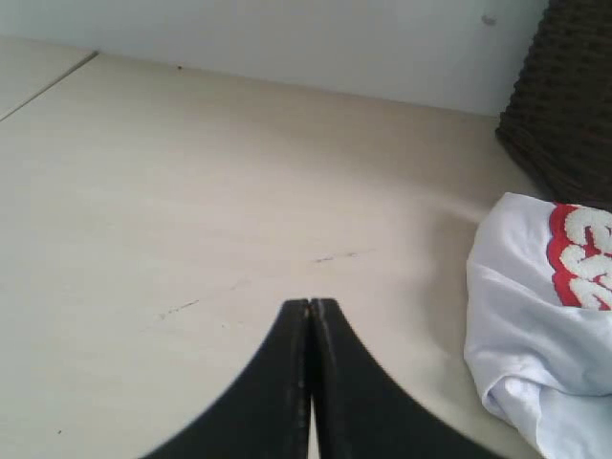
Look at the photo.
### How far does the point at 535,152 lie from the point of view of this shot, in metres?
0.526 metres

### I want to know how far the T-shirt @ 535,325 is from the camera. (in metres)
0.313 metres

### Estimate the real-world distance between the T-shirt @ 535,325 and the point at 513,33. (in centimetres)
43.4 centimetres

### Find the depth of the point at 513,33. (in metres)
0.607 metres

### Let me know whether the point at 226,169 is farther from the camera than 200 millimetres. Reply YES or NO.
YES

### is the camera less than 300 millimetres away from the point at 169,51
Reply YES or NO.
NO

